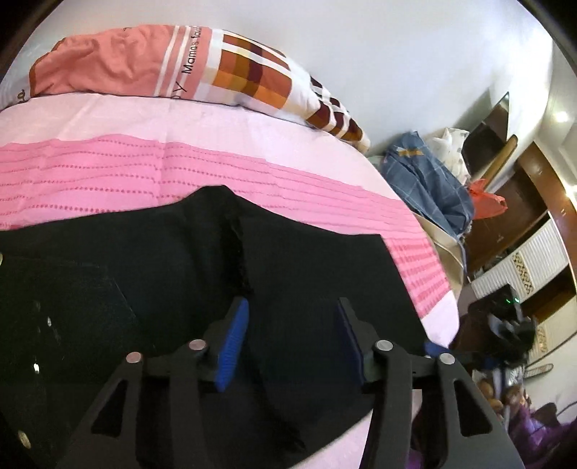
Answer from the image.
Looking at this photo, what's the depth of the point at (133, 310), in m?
0.111m
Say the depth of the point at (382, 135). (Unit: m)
0.812m
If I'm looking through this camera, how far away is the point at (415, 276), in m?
0.373m
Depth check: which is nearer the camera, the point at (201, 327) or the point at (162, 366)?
The point at (162, 366)
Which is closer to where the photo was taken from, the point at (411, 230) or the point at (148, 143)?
The point at (148, 143)
